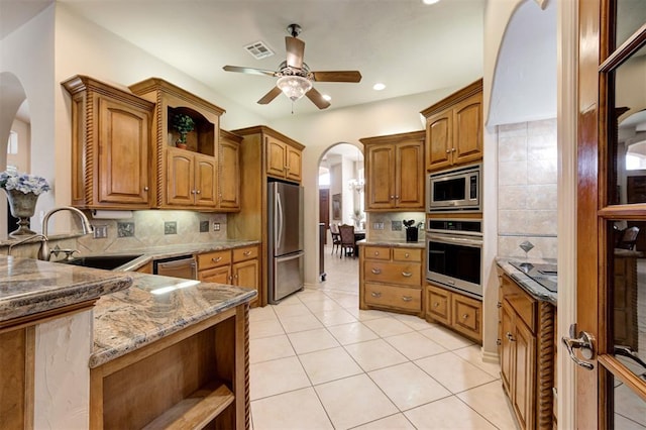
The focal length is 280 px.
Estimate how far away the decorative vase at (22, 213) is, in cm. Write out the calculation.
Edges: (19, 190), (19, 236)
Real span ≈ 29.8 cm
Span in pixels = 236 - 190 = 46 px
Distance = focal length · real span / span in pixels = 280 · 29.8 / 46 = 181.4 cm
